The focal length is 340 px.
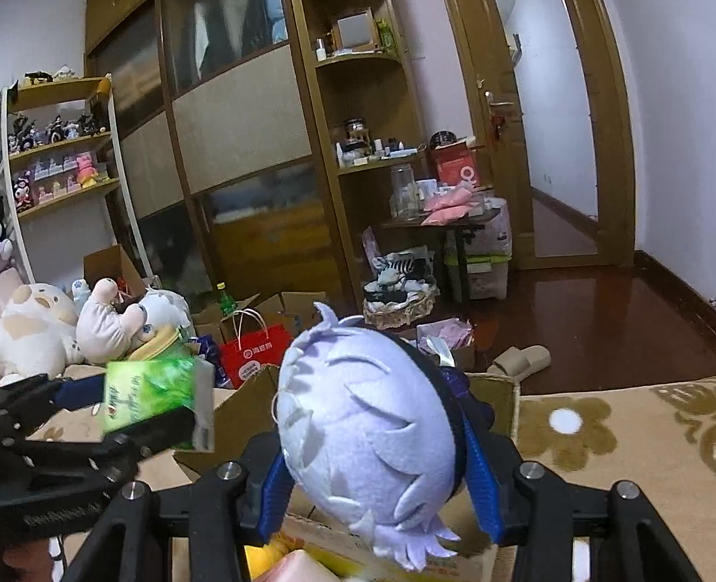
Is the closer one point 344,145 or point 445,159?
point 344,145

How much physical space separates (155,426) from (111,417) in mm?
58

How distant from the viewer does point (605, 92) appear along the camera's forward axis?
1218 mm

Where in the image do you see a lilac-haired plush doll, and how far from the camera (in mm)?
(365, 438), 72 mm

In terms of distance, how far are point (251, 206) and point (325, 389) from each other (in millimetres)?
1516

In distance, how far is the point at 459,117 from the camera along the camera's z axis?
1517 mm

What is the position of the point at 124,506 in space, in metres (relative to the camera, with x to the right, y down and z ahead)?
(-0.056, 0.048, 0.053)

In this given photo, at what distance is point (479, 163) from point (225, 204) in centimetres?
126.2

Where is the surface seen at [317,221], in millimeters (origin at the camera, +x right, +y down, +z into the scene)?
(-169, -286, 1377)

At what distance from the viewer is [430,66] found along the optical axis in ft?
4.748

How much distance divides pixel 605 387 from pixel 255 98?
1646 mm

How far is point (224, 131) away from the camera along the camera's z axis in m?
1.245

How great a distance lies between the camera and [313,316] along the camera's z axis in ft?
3.931

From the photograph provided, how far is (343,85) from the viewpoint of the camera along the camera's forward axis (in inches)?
49.82

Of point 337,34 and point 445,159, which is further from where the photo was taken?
point 445,159

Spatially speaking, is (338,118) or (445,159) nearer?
(338,118)

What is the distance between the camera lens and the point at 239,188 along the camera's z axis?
4.729 feet

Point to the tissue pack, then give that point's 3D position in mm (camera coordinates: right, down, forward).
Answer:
[151, 393], at (-117, 54, 158)

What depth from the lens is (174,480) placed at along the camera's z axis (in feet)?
1.084
